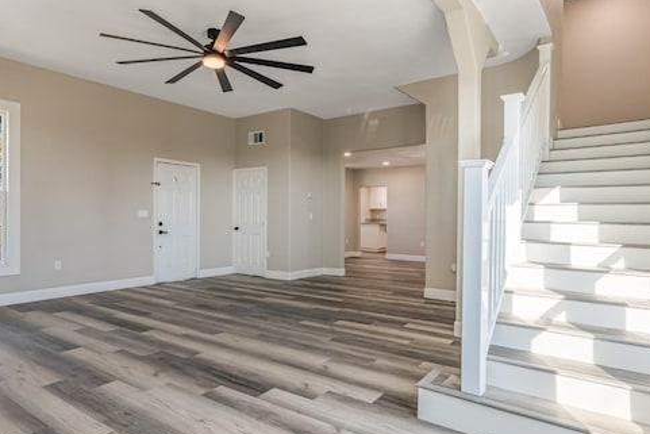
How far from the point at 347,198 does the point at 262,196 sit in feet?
14.7

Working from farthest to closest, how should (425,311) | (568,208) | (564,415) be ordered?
(425,311) → (568,208) → (564,415)

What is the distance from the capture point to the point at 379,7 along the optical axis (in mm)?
3805

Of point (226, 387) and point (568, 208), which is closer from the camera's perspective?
point (226, 387)

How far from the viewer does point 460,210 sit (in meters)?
3.42

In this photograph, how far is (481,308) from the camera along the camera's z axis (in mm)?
2179

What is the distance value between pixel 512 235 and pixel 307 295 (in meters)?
3.36

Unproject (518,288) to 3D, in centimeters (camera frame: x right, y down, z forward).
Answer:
(132, 49, 281)

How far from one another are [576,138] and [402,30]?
93.7 inches

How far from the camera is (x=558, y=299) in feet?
8.34

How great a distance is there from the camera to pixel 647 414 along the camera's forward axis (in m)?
1.90

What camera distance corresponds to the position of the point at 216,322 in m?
4.19

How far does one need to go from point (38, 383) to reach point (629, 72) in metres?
8.21

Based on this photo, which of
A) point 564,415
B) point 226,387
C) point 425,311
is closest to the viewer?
point 564,415

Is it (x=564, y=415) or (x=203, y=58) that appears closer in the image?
(x=564, y=415)

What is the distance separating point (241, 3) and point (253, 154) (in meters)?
4.13

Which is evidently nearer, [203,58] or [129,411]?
[129,411]

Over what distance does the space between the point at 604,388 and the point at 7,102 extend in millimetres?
6391

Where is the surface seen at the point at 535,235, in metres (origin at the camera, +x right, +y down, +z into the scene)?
(1.72, 0.16, 3.39)

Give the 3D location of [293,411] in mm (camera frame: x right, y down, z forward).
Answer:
(-186, 1136, 2305)

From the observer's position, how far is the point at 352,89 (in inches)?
244

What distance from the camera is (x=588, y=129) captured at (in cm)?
491

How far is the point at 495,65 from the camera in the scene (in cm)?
544
